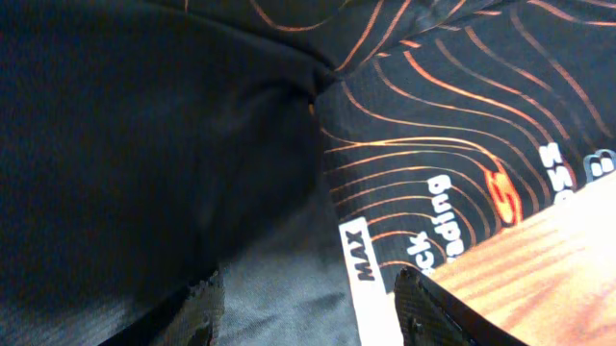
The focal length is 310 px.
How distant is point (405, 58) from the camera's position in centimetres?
11.6

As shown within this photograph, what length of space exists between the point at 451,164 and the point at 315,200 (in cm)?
6.2

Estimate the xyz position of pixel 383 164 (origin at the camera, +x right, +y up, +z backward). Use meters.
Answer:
(0.029, 0.003, -0.123)

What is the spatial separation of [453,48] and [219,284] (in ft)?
0.393

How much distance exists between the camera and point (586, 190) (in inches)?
6.31

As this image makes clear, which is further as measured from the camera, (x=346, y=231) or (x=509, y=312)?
(x=509, y=312)

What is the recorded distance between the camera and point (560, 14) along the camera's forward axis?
0.132m

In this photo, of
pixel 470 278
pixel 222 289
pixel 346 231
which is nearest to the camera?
pixel 222 289

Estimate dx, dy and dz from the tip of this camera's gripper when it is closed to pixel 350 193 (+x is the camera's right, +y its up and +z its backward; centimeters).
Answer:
(1.6, 2.6, -2.4)

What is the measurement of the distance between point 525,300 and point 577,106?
0.102 metres

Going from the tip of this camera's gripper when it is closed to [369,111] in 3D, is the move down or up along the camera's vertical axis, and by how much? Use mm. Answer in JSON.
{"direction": "up", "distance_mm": 57}

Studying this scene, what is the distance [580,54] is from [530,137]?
44mm

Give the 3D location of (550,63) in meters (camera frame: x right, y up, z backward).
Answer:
(0.105, 0.048, -0.136)

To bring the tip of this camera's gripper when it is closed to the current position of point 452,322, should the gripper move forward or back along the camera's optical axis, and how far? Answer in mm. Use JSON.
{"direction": "back", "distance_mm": 34}

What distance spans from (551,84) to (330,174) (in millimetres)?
110

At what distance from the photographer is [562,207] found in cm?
15.7

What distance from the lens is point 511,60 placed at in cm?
13.0

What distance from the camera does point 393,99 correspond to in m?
0.119

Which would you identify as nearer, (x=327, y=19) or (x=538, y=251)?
(x=327, y=19)

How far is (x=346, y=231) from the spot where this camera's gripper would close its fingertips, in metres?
0.030

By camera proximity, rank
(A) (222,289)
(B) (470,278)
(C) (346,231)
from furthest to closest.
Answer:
(B) (470,278)
(C) (346,231)
(A) (222,289)

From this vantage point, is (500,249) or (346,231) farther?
(500,249)

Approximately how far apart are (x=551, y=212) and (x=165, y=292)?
0.177 metres

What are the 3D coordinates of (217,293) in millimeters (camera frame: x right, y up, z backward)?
(-27, -35, -90)

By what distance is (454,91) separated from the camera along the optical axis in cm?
12.4

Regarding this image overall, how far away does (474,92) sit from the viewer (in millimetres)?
127

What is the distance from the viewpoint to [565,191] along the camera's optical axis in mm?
154
